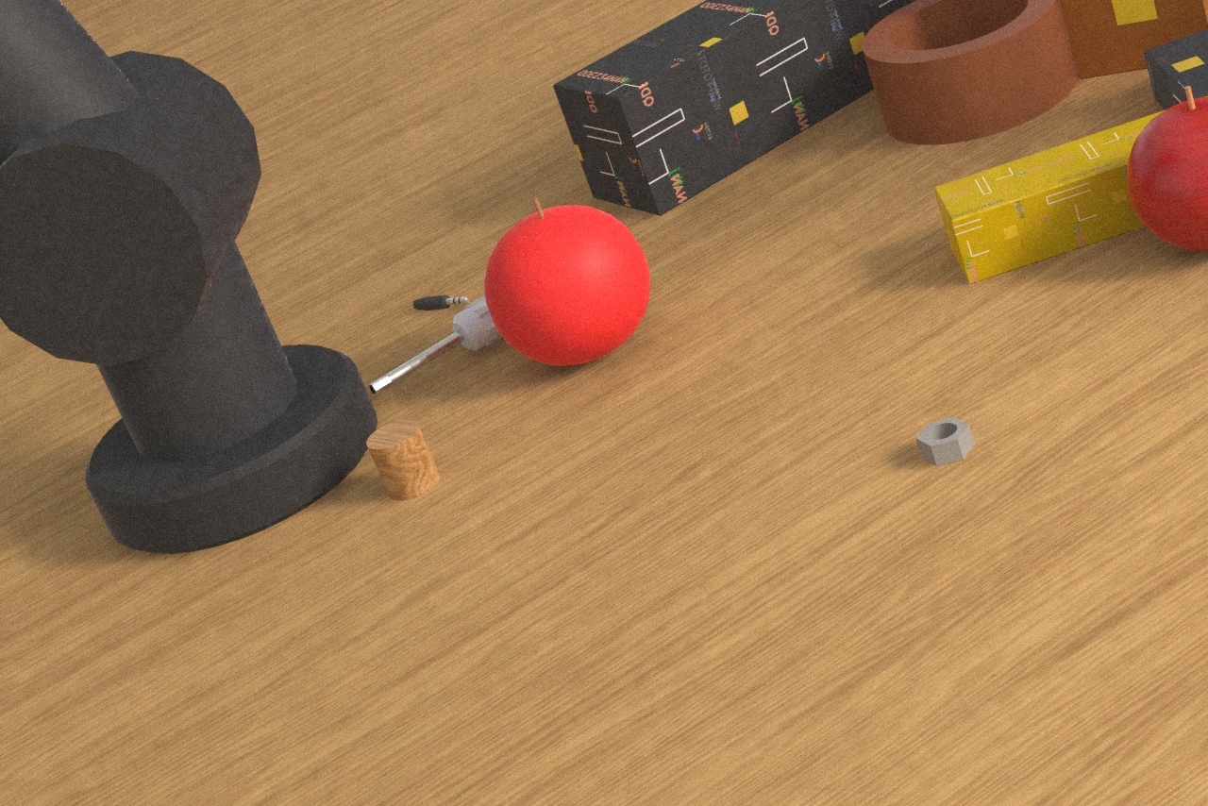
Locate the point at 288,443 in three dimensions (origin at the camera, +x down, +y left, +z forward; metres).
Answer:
(0.019, 0.148, 1.088)

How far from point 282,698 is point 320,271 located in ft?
1.522

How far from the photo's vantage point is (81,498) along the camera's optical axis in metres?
1.197

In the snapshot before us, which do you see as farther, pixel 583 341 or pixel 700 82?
pixel 700 82

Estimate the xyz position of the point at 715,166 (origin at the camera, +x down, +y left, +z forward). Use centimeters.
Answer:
(-13.1, -6.2, 128.5)

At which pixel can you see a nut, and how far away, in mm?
[945, 441], 939 mm

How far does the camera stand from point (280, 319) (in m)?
1.325

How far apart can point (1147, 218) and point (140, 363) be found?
0.464 meters

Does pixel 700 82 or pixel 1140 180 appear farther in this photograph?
pixel 700 82

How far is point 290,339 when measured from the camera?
4.244 ft

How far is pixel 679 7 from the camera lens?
158.8 cm

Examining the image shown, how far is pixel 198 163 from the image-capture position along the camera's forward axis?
3.465 feet

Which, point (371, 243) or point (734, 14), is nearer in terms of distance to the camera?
point (734, 14)

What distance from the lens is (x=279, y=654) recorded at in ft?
3.238

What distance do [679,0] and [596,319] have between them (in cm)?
55.7

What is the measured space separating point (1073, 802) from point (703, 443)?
328 millimetres

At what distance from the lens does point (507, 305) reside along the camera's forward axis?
3.633 feet

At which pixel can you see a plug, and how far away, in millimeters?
(438, 302), 1255 millimeters

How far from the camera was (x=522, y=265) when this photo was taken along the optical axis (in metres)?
1.101
